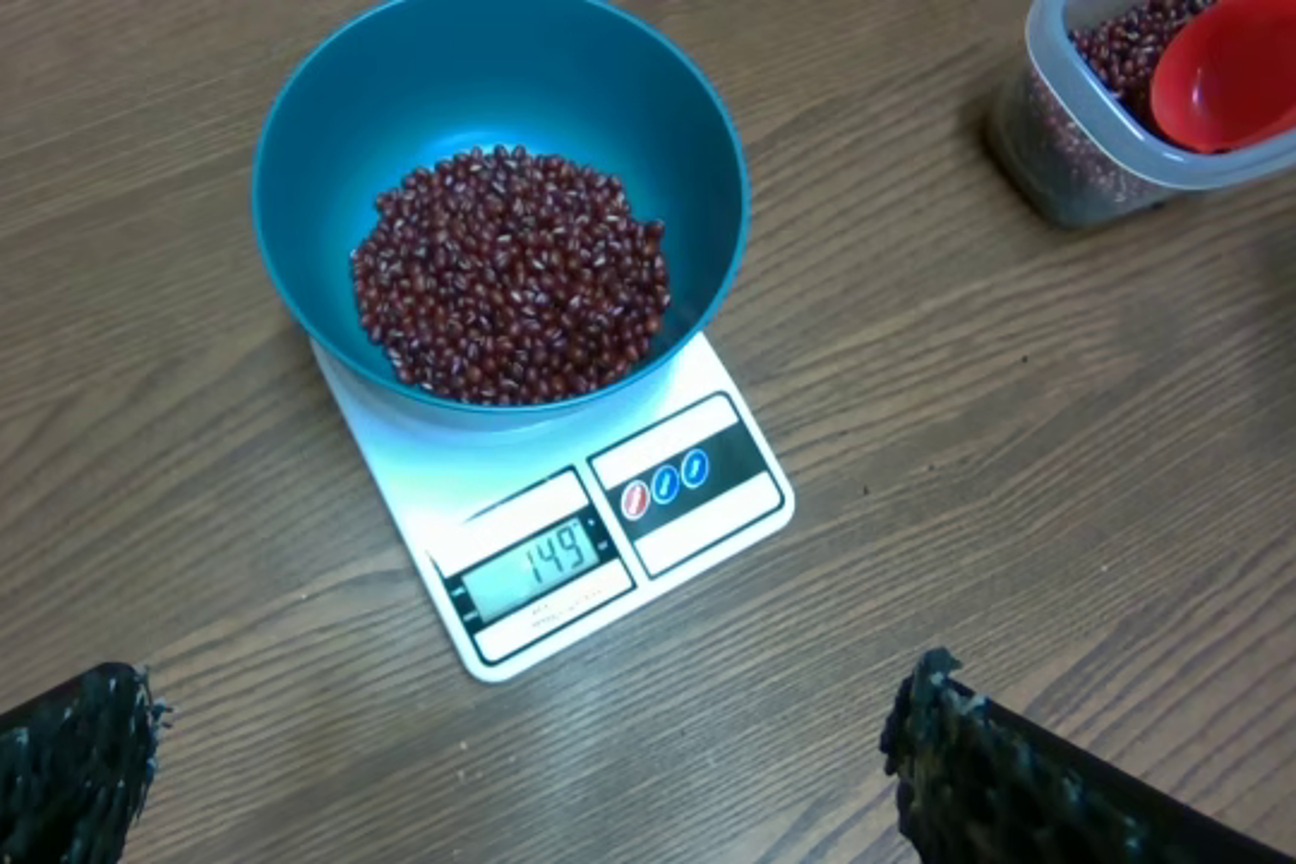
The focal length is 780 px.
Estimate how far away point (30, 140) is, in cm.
38.4
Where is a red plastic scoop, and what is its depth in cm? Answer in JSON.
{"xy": [1227, 73], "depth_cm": 33.8}
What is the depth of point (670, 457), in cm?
32.7
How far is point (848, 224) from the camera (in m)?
0.390
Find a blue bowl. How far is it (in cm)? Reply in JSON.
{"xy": [447, 75], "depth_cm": 31.5}
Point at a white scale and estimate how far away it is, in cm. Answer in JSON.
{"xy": [565, 514], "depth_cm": 31.8}
